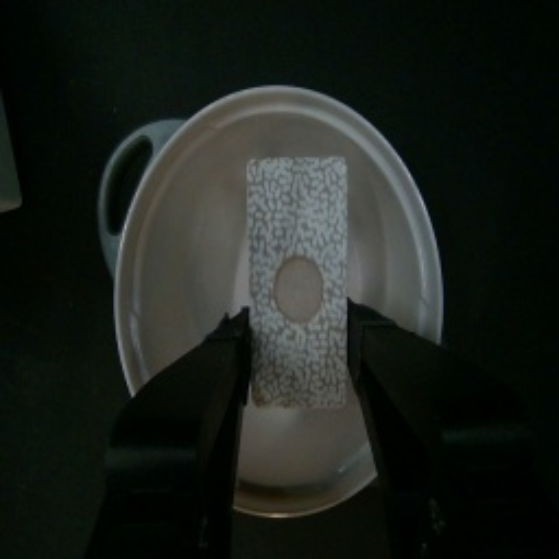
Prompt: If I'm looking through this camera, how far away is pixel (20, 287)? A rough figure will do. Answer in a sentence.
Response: Along the camera's viewing axis, pixel (20, 287) is 167mm out.

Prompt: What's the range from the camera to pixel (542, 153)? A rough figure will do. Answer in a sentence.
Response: The distance between the lens and pixel (542, 153) is 148mm.

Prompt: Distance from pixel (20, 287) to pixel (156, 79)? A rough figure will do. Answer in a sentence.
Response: Going straight from pixel (156, 79) to pixel (20, 287) covers 101mm.

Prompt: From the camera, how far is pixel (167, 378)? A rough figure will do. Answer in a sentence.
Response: Pixel (167, 378) lies at roughly 90mm from the camera.

